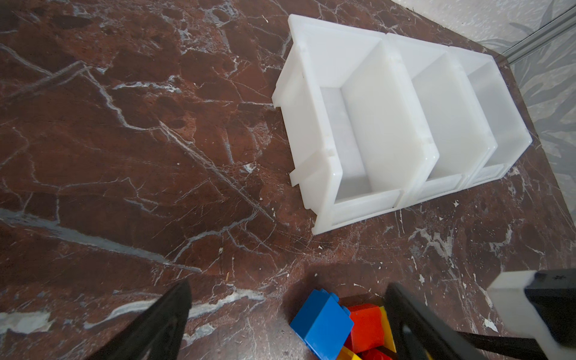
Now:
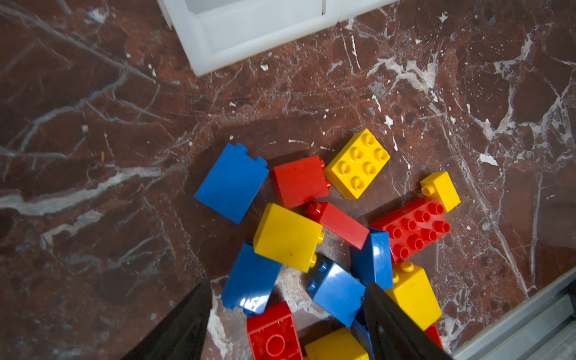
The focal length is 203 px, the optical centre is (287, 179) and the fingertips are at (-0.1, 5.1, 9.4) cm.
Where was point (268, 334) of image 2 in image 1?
out of view
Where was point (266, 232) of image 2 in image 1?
out of view
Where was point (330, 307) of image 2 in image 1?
out of view
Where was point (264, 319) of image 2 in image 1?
out of view
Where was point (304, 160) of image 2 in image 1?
[370, 309]
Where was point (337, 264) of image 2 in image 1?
out of view
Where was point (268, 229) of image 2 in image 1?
out of view
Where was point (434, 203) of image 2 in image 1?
out of view
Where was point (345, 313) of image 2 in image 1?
out of view
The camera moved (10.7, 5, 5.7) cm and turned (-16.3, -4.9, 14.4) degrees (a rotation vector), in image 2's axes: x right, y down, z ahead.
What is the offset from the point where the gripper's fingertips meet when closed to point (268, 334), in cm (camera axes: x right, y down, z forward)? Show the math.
Same point in image 1: out of view, so can't triangulate
Estimated depth ≈ 13.9 cm
Right of the camera ≈ -1.3 cm
Down from the camera ≈ 10.0 cm
From the fingertips = (right, down, depth) − fingertips = (-1.3, 10.0, 13.9) − (-0.1, 5.1, 9.4) = (-1.2, 4.9, 4.5) cm
Would the fingertips close on that exact spot? no
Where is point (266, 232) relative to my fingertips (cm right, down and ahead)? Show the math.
Same point in image 1: out of view, so can't triangulate
Estimated depth ≈ 13.4 cm
Right of the camera ≈ -1.4 cm
Down from the camera ≈ 3.3 cm
From the fingertips = (right, down, depth) − fingertips = (-1.4, 3.3, 13.4) − (-0.1, 5.1, 9.4) = (-1.3, -1.8, 4.0) cm
Would the fingertips close on that exact spot? no
